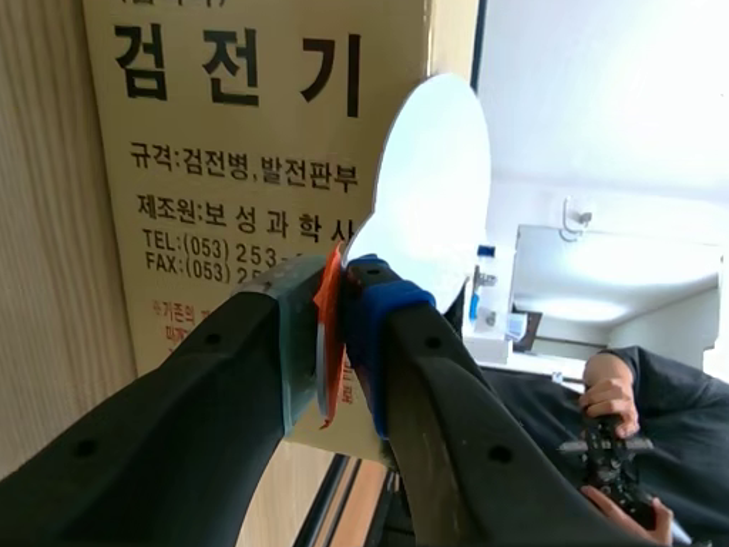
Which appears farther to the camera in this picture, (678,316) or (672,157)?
(678,316)

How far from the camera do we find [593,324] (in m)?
3.255

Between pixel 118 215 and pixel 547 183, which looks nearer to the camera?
pixel 118 215

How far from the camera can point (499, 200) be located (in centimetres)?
294.5

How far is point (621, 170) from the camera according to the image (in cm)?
257.2

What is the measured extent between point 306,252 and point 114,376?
3.59 inches

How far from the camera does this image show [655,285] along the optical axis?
9.660ft

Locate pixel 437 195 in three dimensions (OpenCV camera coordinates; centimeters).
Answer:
(2.1, -2.3, 16.2)

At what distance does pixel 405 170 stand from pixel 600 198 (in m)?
2.929

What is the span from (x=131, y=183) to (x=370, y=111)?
0.082 meters

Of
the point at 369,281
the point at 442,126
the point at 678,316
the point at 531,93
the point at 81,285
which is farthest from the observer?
the point at 678,316

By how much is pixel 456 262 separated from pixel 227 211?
72 millimetres

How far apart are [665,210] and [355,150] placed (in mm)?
2973

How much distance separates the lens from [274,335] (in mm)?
94

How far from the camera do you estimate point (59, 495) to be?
5.7 centimetres

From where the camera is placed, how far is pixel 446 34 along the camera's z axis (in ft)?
0.497

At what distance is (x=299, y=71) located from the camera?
14.6cm

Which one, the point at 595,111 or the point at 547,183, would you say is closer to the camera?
the point at 595,111

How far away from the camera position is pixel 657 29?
166.3cm

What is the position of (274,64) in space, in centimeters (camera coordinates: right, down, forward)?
(-2.4, -5.5, 14.7)

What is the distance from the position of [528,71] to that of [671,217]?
4.029 ft

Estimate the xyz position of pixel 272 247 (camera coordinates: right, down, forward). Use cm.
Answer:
(-2.8, -0.8, 17.0)

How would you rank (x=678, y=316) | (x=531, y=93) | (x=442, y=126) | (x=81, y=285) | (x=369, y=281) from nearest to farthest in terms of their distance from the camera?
(x=369, y=281) → (x=442, y=126) → (x=81, y=285) → (x=531, y=93) → (x=678, y=316)
